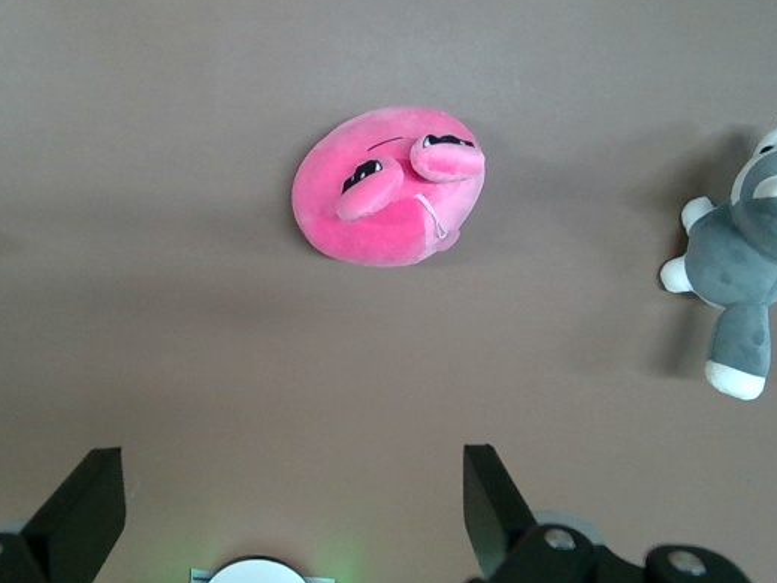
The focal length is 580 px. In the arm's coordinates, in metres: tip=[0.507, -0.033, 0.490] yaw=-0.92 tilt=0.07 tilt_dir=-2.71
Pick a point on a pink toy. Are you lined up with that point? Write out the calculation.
Pink toy: at (386, 189)
Where the gripper would land: (322, 232)
Gap right in the picture ~ 0.051 m
Gap up in the picture ~ 0.049 m
Picture right, in the arm's axes = (cos(yaw), sin(yaw)) = (cos(-0.92), sin(-0.92)) = (0.606, -0.796)
Picture up, in the arm's axes = (-sin(yaw), cos(yaw)) = (0.796, 0.606)
Move = gap right * picture right + gap up * picture up = 0.051 * (0.606, -0.796) + 0.049 * (0.796, 0.606) = (0.070, -0.011) m
New position = tip + move = (0.507, -0.033) + (0.070, -0.011) = (0.577, -0.044) m
Length of the move = sqrt(0.070**2 + (-0.011)**2) = 0.071 m
Lined up (within 0.02 m)? 0.071 >= 0.02, so no
